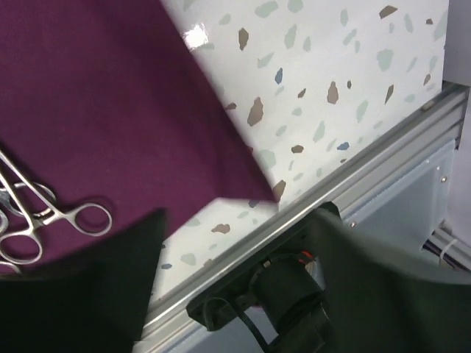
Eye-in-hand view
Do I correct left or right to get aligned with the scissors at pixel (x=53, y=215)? left
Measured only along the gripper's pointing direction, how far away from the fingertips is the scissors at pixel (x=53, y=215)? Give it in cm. 2.3cm
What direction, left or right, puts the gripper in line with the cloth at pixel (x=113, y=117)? left
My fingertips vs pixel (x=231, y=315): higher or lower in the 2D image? higher
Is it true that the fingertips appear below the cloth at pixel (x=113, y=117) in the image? yes
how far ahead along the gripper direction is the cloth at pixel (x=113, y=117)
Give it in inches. 2.5in
